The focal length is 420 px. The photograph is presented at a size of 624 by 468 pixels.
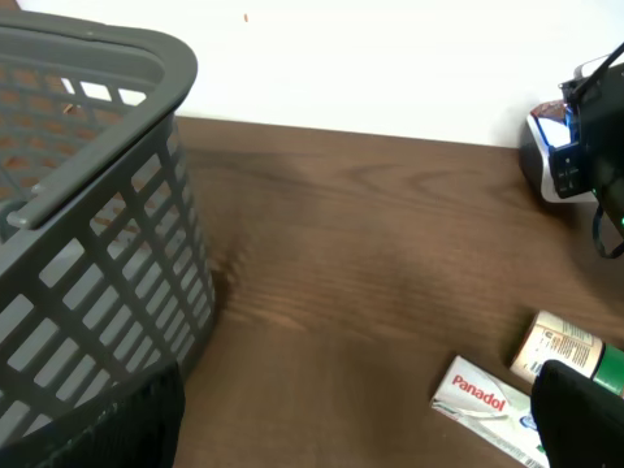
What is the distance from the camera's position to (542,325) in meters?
0.356

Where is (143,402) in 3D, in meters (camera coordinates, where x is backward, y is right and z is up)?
(-0.087, -0.033, -0.033)

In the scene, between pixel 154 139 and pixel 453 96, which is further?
pixel 453 96

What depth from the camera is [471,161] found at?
59.2 centimetres

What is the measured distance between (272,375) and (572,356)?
0.274m

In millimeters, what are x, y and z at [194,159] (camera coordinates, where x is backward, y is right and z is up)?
(-643, -171, 110)

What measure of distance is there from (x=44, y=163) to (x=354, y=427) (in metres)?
0.377

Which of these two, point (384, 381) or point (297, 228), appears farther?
point (297, 228)

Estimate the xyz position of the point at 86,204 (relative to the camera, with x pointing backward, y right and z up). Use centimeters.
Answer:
(-21.6, -10.9, 1.4)

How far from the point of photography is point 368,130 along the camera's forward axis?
65.6cm

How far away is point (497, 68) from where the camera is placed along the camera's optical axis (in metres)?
0.528

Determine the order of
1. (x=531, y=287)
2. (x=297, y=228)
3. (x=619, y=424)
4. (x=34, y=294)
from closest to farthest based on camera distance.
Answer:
(x=619, y=424) → (x=34, y=294) → (x=531, y=287) → (x=297, y=228)

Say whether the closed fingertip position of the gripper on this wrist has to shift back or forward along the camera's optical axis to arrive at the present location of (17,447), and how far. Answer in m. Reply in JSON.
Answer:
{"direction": "back", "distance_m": 0.031}

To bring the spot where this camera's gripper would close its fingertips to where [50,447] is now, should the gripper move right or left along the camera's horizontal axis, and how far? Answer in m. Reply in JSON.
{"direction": "left", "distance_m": 0.046}

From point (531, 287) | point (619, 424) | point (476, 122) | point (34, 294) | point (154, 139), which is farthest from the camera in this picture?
point (476, 122)

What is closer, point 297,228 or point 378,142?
point 297,228

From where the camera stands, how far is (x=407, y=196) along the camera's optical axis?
55.8cm

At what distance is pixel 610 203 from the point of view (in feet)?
1.085

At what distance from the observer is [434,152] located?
24.07 inches

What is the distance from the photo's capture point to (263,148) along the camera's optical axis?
64.8 cm

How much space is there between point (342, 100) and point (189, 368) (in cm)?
42.3

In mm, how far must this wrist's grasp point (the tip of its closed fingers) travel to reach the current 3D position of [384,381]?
331

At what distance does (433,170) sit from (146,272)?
42.4 cm

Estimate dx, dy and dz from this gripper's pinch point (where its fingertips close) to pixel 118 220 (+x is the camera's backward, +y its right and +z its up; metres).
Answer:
(-0.160, -0.119, 0.042)

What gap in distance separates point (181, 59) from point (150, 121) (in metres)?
0.062

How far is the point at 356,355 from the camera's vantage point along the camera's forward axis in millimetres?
422

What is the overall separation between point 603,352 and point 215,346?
363 mm
